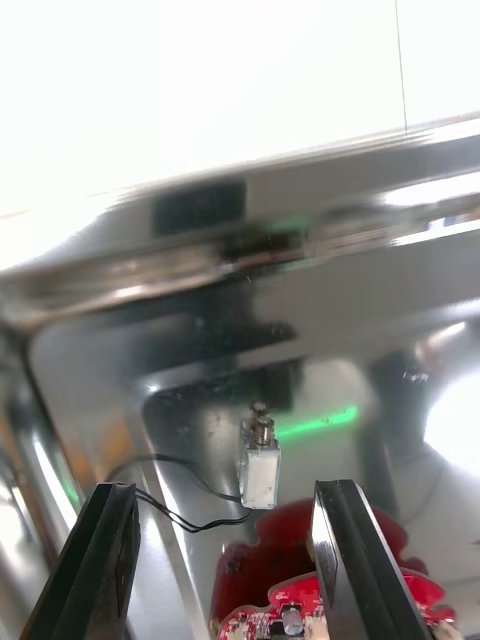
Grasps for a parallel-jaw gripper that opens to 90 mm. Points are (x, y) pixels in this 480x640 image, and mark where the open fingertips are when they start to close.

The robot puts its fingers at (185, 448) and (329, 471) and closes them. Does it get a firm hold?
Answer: Yes

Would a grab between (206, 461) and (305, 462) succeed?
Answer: Yes

